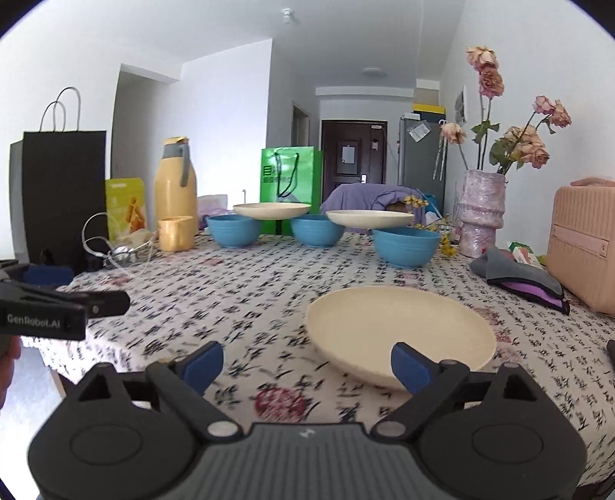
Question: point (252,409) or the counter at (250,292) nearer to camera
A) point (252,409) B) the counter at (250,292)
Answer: A) point (252,409)

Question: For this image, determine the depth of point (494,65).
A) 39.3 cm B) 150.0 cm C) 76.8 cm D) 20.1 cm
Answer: A) 39.3 cm

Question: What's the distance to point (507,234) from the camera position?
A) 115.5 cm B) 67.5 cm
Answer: A) 115.5 cm

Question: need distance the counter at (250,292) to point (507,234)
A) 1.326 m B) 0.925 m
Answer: A) 1.326 m

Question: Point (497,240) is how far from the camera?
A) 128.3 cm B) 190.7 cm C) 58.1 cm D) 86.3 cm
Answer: A) 128.3 cm

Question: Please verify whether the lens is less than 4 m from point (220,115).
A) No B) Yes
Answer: B) Yes

